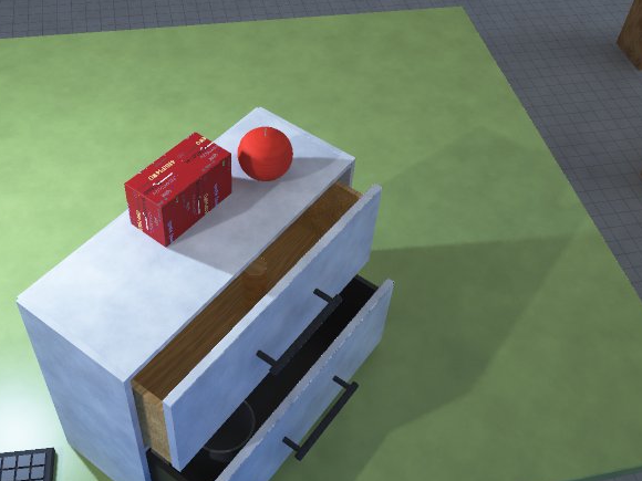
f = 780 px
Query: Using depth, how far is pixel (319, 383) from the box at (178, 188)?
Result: 34.3 cm
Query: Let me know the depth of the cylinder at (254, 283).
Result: 100.5 cm
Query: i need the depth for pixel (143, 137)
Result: 151.5 cm
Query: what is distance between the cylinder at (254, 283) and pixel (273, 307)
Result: 11.3 cm
